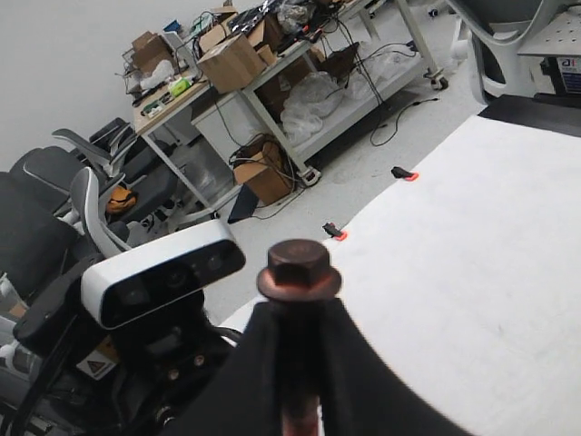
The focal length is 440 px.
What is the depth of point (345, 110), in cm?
235.3
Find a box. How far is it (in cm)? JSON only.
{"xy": [232, 64], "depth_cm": 202.1}
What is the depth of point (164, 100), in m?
2.626
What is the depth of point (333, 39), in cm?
265.4
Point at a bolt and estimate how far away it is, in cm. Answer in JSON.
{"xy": [300, 272], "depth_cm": 9.6}
